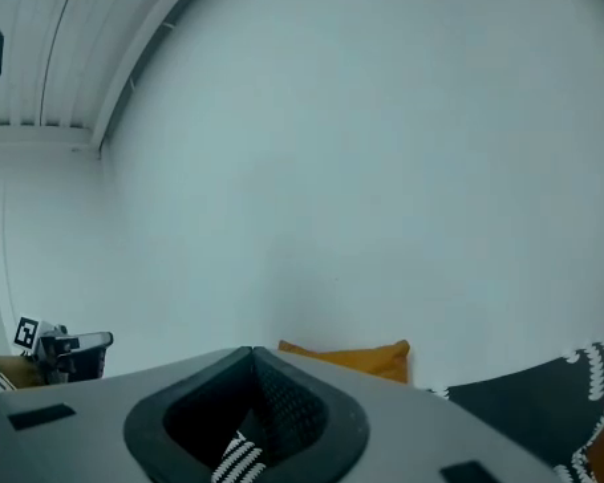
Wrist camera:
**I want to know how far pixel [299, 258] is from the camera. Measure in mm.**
568

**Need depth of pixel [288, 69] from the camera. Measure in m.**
0.514

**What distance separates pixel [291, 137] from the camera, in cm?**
54.2

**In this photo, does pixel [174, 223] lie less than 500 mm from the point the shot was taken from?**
No

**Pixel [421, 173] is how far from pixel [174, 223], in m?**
0.918

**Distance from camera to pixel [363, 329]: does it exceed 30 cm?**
Yes

